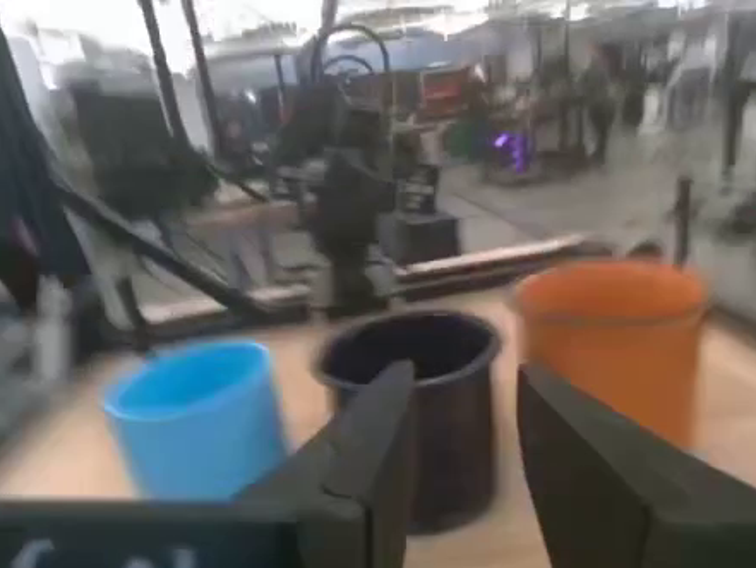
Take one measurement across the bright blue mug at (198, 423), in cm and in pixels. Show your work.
Actual span ≈ 7.9 cm
Opposite edges: (117, 437), (277, 410)
Apparent span = sqrt((277 - 117)^2 + (437 - 410)^2) = 162 px
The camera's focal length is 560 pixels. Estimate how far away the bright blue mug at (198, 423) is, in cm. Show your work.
Distance from the camera = focal length * actual span / apparent span = 560 * 7.9 / 162 = 27.3 cm
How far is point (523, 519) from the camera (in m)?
0.293
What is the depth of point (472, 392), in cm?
26.4
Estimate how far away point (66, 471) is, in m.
0.499
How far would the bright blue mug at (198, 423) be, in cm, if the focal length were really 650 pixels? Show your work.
Distance from the camera = focal length * actual span / apparent span = 650 * 7.9 / 162 = 31.7 cm
